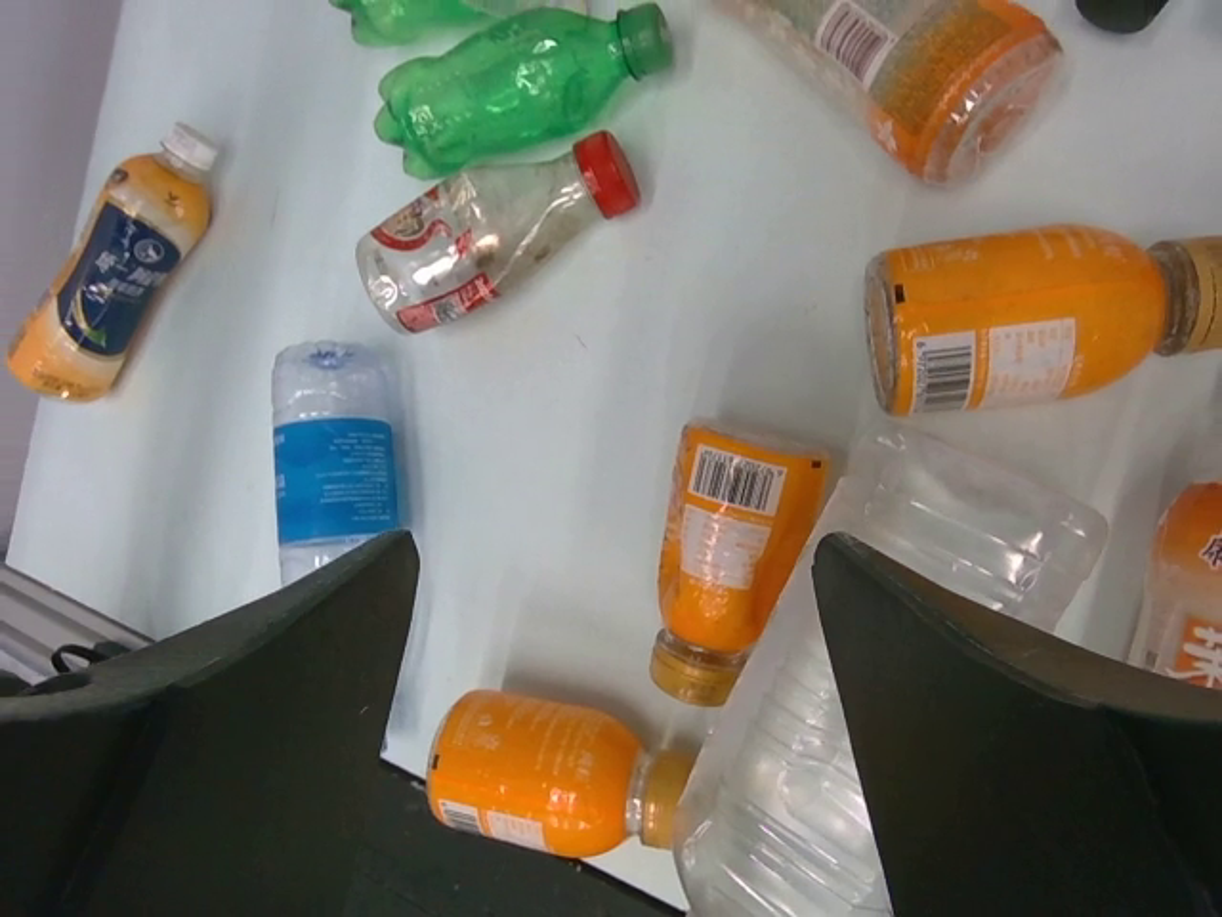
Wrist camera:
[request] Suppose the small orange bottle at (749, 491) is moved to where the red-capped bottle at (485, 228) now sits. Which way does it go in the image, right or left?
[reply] Left
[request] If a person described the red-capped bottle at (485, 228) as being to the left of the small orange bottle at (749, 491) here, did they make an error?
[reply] No
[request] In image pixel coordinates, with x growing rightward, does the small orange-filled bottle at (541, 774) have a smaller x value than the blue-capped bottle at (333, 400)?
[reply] No
